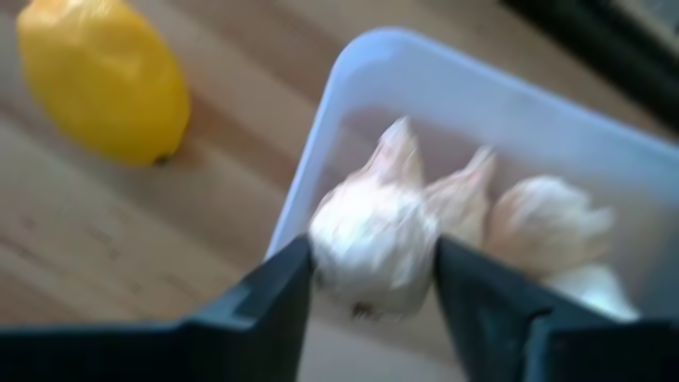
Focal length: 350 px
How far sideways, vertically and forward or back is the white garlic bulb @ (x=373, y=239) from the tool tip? Left: 0.3cm, up: 1.3cm, back: 1.7cm.
